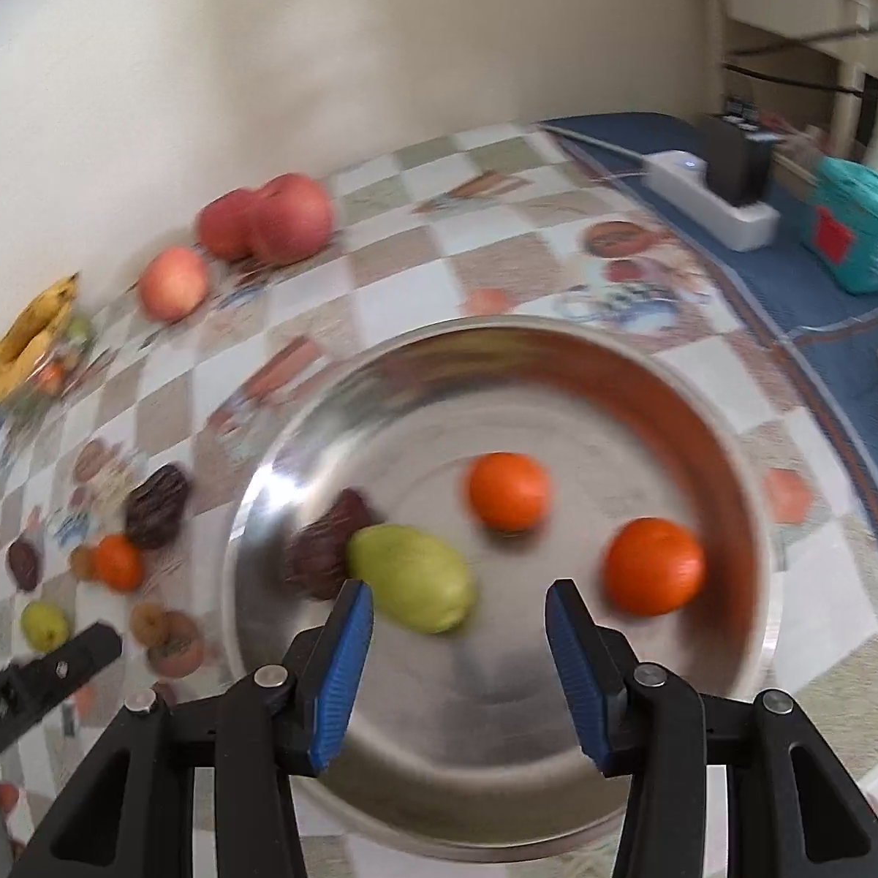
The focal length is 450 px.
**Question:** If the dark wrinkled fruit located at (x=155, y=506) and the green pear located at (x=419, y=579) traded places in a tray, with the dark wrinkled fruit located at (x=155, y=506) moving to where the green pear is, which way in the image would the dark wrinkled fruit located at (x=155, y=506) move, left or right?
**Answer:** right

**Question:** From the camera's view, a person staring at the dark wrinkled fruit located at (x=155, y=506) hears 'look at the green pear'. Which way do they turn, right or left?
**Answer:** right

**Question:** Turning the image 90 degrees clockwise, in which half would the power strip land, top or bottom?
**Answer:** bottom

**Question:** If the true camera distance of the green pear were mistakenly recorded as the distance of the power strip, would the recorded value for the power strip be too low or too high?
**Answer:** too low

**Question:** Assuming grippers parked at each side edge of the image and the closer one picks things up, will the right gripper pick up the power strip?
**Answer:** yes

